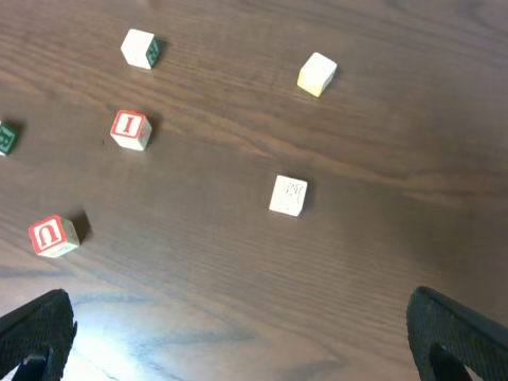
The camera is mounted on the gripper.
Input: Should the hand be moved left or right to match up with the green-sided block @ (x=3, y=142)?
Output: left
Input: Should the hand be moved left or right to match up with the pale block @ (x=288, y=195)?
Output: right
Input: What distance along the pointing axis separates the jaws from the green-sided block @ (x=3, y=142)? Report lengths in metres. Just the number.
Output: 0.293
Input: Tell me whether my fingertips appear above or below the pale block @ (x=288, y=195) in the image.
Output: below
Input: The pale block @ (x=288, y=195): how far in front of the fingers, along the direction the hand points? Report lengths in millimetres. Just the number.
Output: 231
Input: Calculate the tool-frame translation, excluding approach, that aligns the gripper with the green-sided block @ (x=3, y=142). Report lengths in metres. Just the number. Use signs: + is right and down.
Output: [-0.260, 0.039]
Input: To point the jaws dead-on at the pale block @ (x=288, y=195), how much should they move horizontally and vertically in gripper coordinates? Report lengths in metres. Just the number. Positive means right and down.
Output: [0.051, 0.074]
